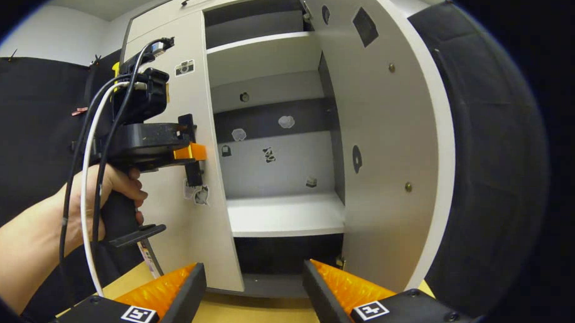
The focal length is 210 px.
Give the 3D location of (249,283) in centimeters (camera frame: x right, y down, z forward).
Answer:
(-8.7, 36.9, 44.0)

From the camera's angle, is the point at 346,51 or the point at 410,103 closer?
the point at 410,103

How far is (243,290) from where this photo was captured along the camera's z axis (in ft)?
1.318

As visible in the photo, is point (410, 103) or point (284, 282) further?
point (284, 282)

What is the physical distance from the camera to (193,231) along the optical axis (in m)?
0.366

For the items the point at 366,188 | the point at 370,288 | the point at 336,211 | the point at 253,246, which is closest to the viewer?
the point at 370,288

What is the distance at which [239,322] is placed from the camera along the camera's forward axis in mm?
374

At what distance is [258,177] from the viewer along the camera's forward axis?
69.2 centimetres

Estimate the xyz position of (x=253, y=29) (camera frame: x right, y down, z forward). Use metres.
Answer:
(-0.086, -0.522, 0.547)

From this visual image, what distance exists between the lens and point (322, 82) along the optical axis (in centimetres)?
60.5

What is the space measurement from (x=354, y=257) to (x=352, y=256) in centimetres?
1.6

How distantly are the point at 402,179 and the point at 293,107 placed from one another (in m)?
0.564

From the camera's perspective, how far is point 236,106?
2.182 ft

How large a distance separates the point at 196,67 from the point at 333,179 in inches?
22.02

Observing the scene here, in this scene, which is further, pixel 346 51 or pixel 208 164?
pixel 208 164

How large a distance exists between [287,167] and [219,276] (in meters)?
0.442

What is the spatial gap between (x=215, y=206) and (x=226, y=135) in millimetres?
392

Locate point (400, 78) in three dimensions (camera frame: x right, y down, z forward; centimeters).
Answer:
(8.3, -6.6, 11.5)

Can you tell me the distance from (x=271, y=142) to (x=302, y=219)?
0.336 m

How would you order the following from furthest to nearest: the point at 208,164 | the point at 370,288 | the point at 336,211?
the point at 336,211 → the point at 208,164 → the point at 370,288

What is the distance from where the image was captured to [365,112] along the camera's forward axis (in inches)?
8.53

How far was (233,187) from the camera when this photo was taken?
0.701 meters

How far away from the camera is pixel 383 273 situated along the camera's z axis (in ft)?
0.534
